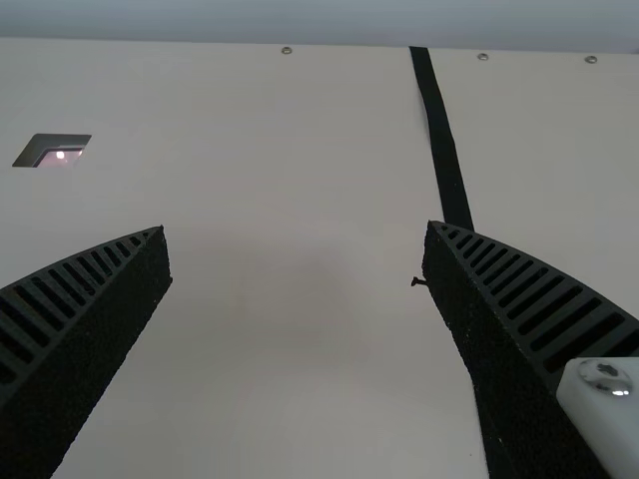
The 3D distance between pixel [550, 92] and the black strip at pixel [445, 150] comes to 7 inches.
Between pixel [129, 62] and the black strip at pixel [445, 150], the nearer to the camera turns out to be the black strip at pixel [445, 150].
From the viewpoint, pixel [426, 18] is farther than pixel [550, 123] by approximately 4 inches.
